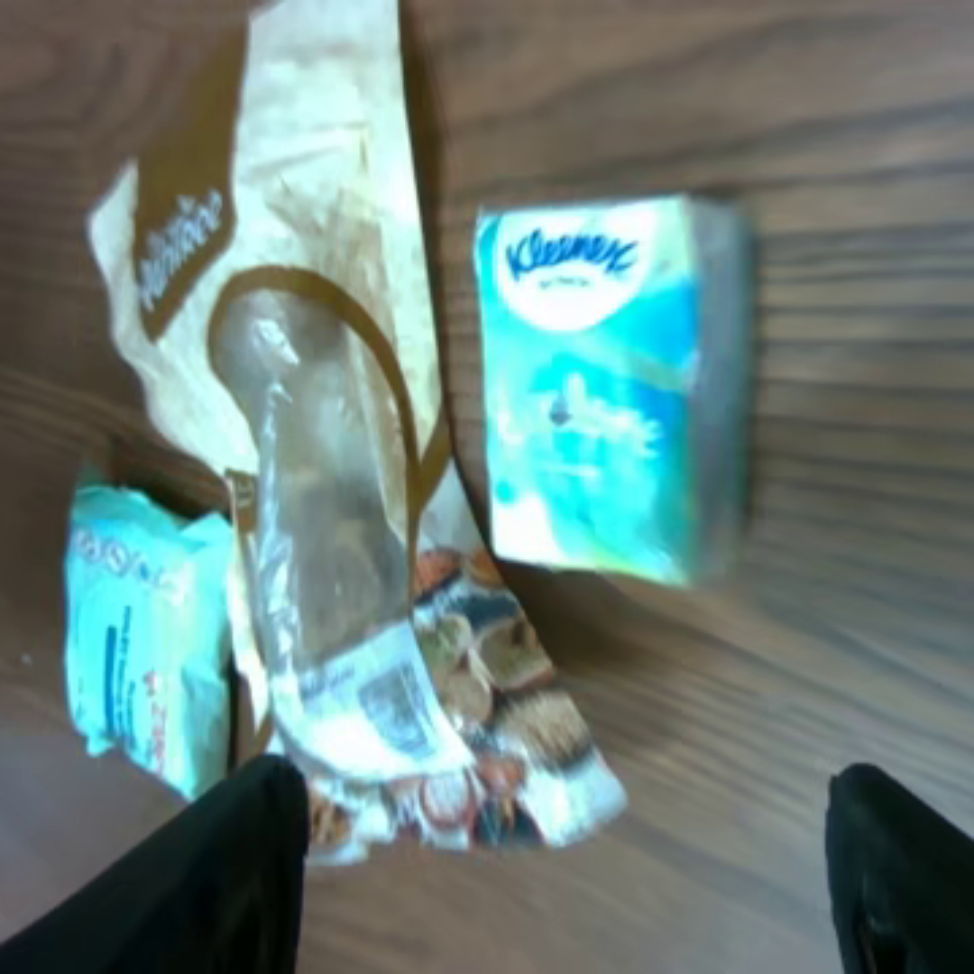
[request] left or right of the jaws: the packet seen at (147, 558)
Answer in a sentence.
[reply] Compared with the jaws, the packet seen at (147, 558) is off to the left.
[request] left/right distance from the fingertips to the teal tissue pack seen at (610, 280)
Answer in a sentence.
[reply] The TCP must translate sideways to align with the teal tissue pack, by 4 millimetres right.
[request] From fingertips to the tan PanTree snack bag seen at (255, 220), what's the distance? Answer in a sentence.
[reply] The straight-line distance between the gripper tips and the tan PanTree snack bag is 161 millimetres.
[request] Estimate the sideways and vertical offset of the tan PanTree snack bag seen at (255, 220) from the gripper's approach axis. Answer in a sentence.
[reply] To line the gripper up with the tan PanTree snack bag seen at (255, 220) in its own frame, it should move 77 millimetres left and 43 millimetres up.
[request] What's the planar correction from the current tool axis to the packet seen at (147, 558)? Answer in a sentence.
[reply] The sideways and vertical offset from the gripper's axis to the packet seen at (147, 558) is 152 millimetres left and 77 millimetres down.
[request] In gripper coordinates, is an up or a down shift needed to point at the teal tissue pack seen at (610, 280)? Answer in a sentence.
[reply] For pointing at the teal tissue pack seen at (610, 280), the required vertical shift in the gripper frame is up.
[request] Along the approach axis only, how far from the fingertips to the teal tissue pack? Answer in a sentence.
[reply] Only counting the approach direction, the teal tissue pack is forward of the fingertip plane by 93 millimetres.
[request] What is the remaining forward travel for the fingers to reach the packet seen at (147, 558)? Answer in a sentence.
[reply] The forward offset of the packet seen at (147, 558) from the gripper's fingertips along the gripper's pointing direction is 189 millimetres.
